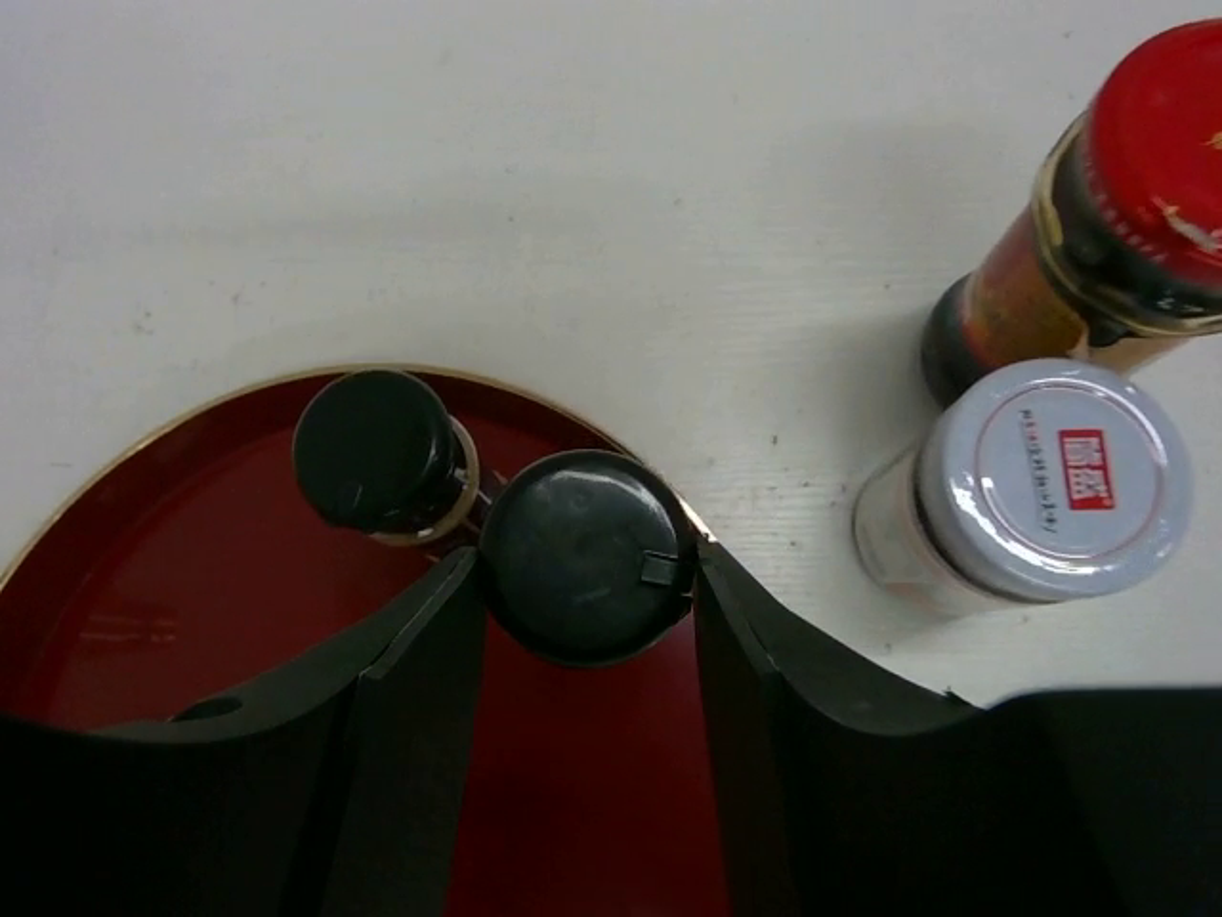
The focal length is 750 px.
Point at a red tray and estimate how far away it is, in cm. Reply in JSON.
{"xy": [184, 574], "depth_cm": 29.0}
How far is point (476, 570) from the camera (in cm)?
13.4
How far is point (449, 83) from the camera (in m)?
0.341
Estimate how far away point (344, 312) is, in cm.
31.6
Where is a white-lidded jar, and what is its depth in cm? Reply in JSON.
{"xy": [1045, 491], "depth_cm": 18.4}
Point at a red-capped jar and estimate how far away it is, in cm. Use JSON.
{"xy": [1104, 272], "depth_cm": 17.7}
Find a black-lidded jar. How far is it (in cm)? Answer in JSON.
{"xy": [388, 469], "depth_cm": 18.3}
